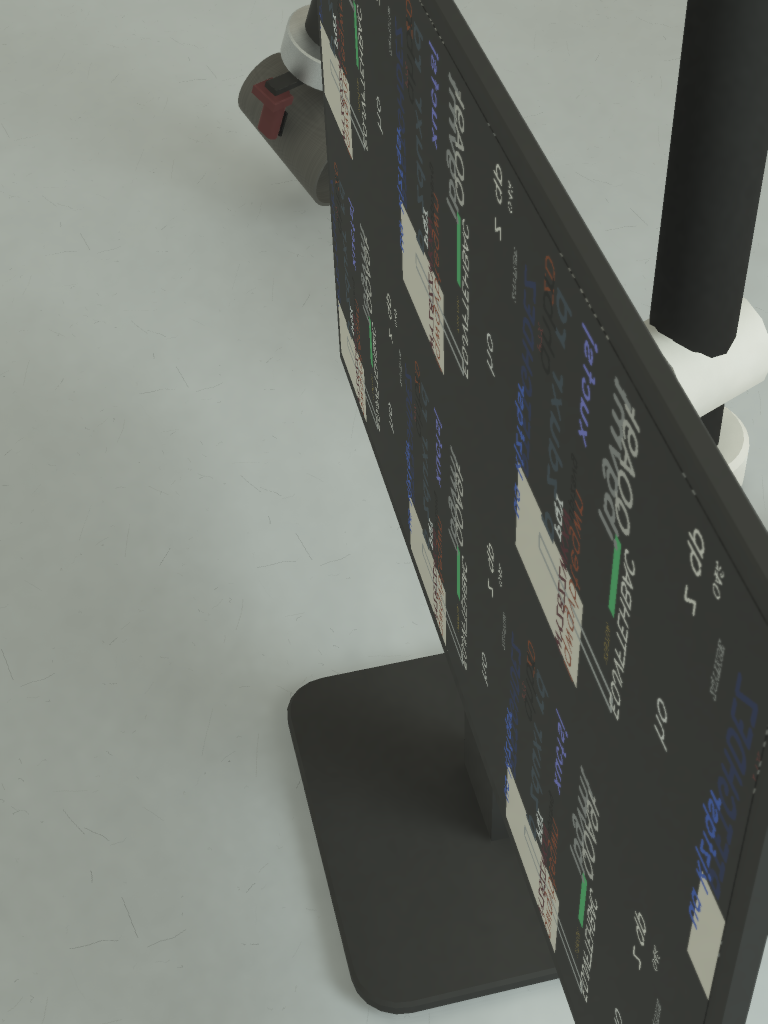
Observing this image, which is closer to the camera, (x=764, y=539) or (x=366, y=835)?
(x=764, y=539)

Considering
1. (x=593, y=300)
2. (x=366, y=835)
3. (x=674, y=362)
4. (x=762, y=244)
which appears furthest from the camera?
(x=762, y=244)

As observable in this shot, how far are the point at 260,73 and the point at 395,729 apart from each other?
586 millimetres

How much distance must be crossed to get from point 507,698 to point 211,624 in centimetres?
33.8

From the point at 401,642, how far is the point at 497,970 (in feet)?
0.769

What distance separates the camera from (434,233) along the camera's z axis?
664mm

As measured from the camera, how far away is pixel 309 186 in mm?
1241

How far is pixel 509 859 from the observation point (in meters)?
0.850

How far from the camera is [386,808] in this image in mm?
876

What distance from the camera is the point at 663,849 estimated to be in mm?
499

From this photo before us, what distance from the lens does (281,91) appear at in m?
1.190

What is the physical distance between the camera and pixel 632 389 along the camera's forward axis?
1.458ft

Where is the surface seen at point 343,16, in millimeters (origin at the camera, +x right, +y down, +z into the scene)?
(-20, -242, 779)

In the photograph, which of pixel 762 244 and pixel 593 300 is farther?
pixel 762 244

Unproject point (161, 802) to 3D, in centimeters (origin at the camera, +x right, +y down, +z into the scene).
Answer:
(-12.5, 16.3, 89.6)

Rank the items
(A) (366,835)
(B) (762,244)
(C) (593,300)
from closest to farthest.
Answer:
(C) (593,300) → (A) (366,835) → (B) (762,244)

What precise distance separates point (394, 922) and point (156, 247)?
0.659 m

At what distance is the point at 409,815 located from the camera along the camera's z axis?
87.2 cm

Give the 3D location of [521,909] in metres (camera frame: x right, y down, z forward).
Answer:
(0.071, 0.207, 0.828)

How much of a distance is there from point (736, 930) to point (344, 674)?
0.516 metres

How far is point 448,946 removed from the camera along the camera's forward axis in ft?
2.669

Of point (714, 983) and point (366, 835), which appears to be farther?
point (366, 835)

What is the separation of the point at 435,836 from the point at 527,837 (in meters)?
0.161
